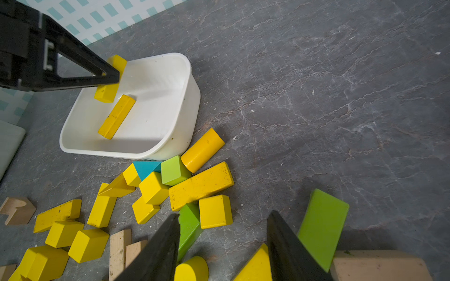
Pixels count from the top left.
remaining gripper advance to the yellow cube at pixel (63,231) - 9.1 centimetres
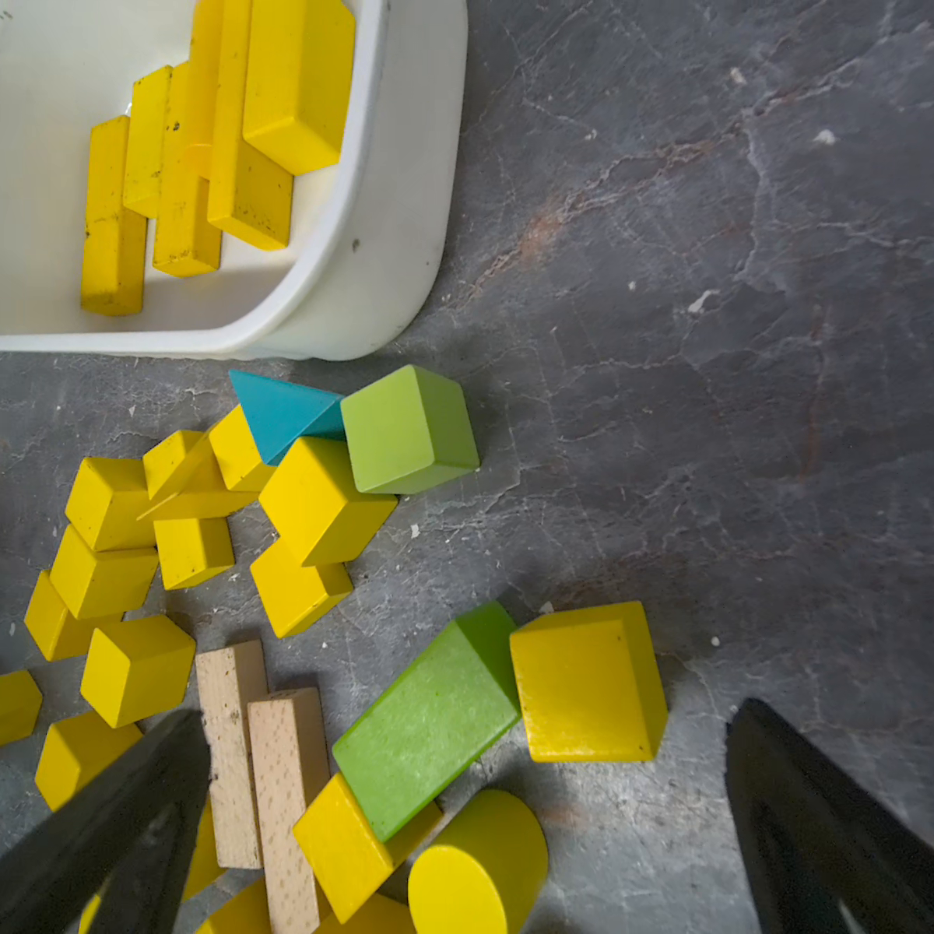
remaining gripper advance to the green block at pixel (448,705) - 3.7 centimetres
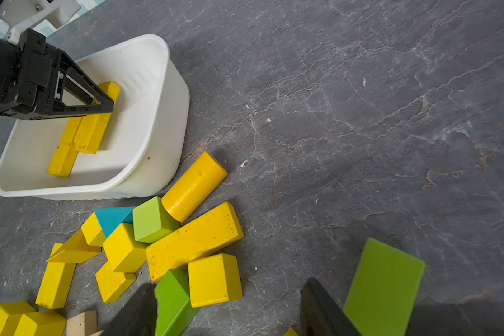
remaining gripper advance to the yellow cube at pixel (213,273) - 6.2 centimetres
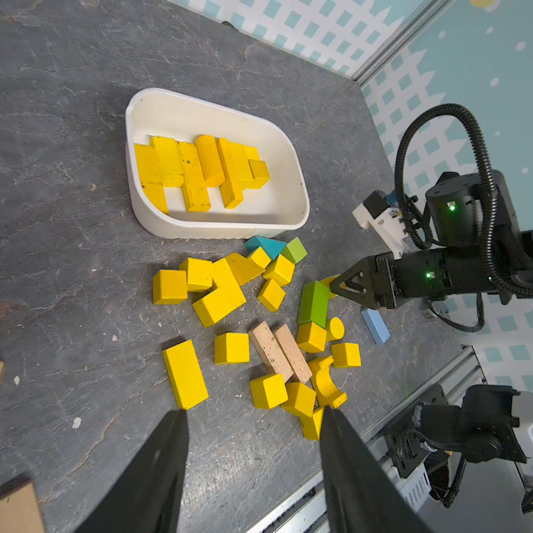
remaining gripper advance to the white tub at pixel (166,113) - 34.0 centimetres
